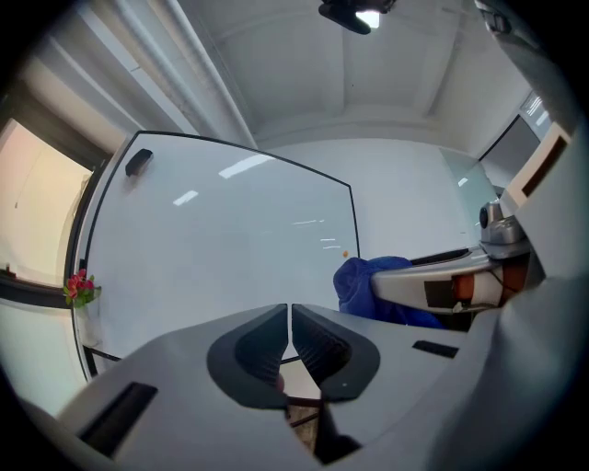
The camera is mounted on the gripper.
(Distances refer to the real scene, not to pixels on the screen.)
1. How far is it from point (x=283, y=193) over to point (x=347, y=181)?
838mm
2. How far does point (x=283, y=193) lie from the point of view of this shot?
596mm
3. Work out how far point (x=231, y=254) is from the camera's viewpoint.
435mm
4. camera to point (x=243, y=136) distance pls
781mm
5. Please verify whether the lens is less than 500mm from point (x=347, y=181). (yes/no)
no
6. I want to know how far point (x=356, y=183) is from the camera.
1147mm
